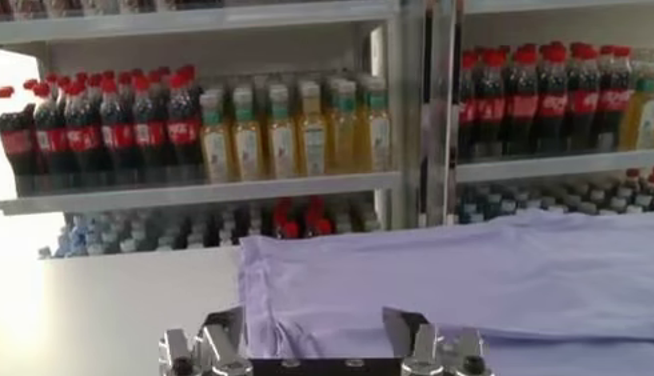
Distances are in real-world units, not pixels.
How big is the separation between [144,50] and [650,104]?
4.088 ft

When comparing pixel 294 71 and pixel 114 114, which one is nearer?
pixel 114 114

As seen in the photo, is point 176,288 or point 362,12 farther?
point 362,12

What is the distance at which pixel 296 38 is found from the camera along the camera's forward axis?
1251mm

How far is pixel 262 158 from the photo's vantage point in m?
0.980

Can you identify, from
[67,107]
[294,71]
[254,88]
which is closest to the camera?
[67,107]

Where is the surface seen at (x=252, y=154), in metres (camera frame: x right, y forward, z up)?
(-0.164, 0.959, 0.073)

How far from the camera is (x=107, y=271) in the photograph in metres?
0.394

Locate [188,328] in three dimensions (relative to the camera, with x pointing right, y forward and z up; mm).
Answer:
(-101, 308, -102)

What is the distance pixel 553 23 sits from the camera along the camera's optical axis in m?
1.348

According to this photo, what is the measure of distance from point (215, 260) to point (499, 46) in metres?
1.092

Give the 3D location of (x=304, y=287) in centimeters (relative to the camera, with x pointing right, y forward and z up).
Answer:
(-1.9, 36.2, -8.3)

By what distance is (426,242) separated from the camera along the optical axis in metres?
0.440

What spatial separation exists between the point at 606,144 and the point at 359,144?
578 mm

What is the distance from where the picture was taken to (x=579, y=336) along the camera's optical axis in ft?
0.969

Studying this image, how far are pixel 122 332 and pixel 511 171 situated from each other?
3.036ft

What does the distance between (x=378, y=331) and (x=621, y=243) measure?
27.4 centimetres

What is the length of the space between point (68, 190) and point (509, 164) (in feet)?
3.204

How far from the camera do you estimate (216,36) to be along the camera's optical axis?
121.1cm

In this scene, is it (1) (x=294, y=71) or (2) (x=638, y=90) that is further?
(1) (x=294, y=71)

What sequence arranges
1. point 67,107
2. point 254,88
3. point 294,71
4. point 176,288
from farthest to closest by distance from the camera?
point 294,71 > point 254,88 > point 67,107 > point 176,288

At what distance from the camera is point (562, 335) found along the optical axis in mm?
297

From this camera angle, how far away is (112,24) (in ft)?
2.825
